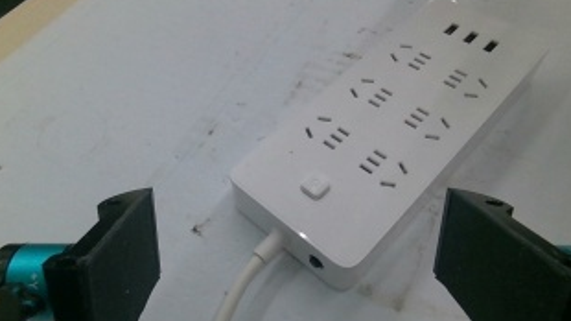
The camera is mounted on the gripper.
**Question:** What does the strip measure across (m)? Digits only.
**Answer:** 0.088

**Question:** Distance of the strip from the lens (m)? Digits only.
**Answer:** 0.229

